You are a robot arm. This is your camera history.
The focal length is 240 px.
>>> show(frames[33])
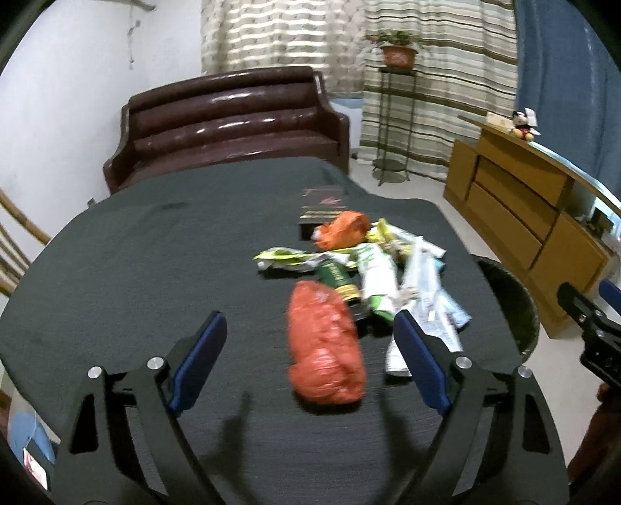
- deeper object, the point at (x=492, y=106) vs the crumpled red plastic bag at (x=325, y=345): The point at (x=492, y=106).
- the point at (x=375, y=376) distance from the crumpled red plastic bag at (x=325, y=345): 1.9 inches.
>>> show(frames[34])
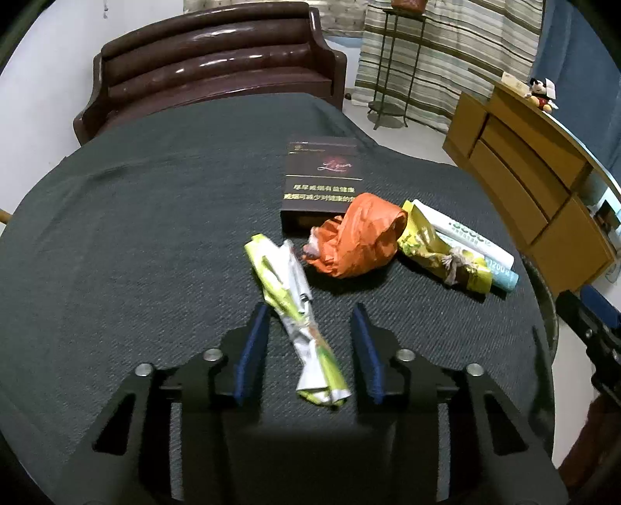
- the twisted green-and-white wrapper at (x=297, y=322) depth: 4.5 inches.
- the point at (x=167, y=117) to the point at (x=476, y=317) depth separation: 7.7 inches.
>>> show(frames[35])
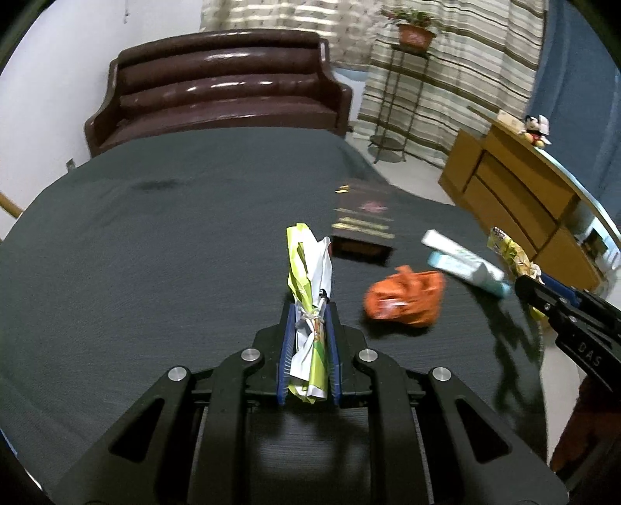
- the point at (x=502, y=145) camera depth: 34.0 inches.
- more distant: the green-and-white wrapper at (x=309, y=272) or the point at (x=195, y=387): The green-and-white wrapper at (x=309, y=272).
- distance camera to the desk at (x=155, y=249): 7.2 inches.
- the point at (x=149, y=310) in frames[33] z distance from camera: 6.8 inches.
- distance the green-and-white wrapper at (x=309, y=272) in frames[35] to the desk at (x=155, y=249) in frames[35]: 6.0 inches.
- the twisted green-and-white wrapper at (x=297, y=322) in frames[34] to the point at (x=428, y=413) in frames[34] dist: 3.0 inches.
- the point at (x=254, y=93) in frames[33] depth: 66.2 inches.
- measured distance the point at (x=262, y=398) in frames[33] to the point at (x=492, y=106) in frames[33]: 84.0 inches.
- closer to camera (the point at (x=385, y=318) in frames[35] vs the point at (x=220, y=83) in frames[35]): The point at (x=385, y=318) in frames[35].
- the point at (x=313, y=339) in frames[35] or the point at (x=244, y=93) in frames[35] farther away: The point at (x=244, y=93) in frames[35].
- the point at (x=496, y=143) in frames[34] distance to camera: 35.2 inches.
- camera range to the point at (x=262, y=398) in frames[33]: 4.9 inches.
